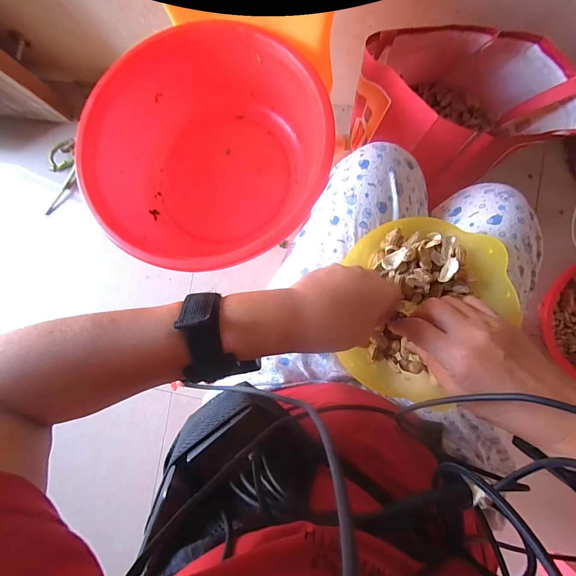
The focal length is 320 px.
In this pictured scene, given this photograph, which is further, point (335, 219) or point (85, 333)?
point (335, 219)

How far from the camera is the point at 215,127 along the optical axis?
0.569 m

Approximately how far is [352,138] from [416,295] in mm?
437

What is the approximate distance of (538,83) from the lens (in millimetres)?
509

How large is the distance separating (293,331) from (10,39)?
105.4cm

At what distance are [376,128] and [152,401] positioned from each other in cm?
78.7

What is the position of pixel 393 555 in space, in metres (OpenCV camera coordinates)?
(0.071, 0.182, 0.214)

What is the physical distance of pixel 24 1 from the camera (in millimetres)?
750

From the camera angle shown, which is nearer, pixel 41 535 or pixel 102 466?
pixel 41 535

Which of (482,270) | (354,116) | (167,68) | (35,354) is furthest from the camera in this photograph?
(354,116)

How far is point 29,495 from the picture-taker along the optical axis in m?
0.156

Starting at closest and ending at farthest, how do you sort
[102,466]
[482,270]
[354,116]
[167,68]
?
[482,270]
[167,68]
[354,116]
[102,466]

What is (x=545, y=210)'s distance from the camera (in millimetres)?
757

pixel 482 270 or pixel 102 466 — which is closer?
pixel 482 270

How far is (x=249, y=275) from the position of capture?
811mm

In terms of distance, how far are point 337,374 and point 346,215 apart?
0.184 m

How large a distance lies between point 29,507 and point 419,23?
78.9 centimetres

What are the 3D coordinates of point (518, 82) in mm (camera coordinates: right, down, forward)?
(389, -347, 532)

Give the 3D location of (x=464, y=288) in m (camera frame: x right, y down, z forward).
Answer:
(0.184, 0.001, 0.328)

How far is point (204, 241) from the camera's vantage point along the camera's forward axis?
0.543 metres

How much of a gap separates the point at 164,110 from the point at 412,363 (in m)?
0.558

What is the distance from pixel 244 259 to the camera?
410mm

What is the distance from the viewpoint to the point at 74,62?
895 millimetres
